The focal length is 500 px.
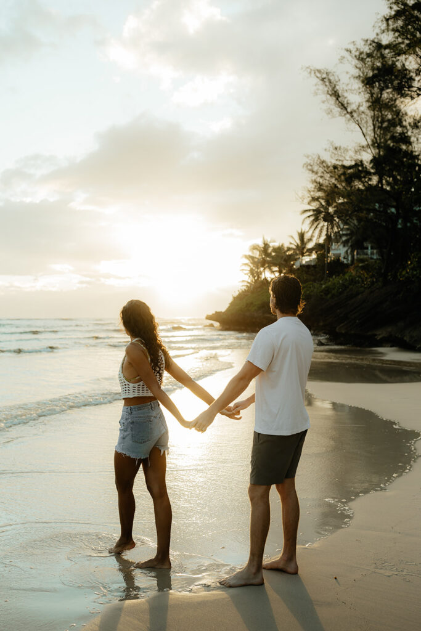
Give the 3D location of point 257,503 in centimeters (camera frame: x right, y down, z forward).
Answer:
(28, 111, 296)

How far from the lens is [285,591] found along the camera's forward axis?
2828mm

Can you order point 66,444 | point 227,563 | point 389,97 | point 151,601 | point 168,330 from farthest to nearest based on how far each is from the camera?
point 168,330 > point 389,97 > point 66,444 > point 227,563 > point 151,601

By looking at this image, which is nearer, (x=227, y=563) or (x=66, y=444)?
(x=227, y=563)

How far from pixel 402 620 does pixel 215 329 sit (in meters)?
56.0

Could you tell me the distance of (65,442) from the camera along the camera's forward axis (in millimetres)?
6789

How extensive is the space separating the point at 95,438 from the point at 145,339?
13.7 ft

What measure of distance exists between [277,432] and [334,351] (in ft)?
69.8

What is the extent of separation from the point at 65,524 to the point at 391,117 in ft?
99.3

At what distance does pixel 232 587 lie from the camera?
2869 millimetres

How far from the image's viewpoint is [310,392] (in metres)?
10.8

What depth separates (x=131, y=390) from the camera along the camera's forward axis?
3.25 metres

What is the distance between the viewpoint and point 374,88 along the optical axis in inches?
1086

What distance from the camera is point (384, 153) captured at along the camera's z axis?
29.0 metres

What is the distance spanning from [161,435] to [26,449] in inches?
154

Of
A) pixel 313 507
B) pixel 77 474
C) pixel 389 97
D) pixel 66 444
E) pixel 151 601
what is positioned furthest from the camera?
pixel 389 97

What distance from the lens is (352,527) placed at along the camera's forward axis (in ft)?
12.5

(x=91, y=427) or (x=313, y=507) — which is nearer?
(x=313, y=507)

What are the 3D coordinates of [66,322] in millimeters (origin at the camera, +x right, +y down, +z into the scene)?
(-19181, 947, 66688)

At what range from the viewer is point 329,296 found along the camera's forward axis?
38938 mm

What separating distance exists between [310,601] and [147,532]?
62.4 inches

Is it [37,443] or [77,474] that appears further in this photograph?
[37,443]

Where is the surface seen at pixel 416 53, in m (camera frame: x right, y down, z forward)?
(9.89, -12.60, 23.98)
